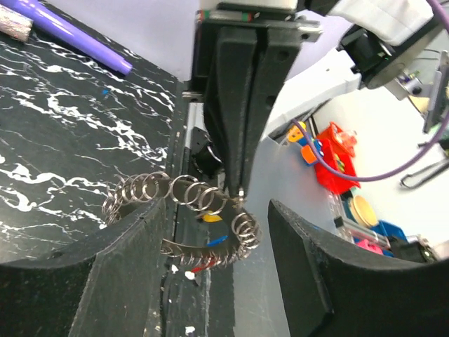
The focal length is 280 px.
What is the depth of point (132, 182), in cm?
20.1
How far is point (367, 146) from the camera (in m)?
2.60
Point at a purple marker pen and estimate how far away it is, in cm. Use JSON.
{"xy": [44, 17], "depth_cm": 48.1}
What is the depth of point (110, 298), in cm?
7.5
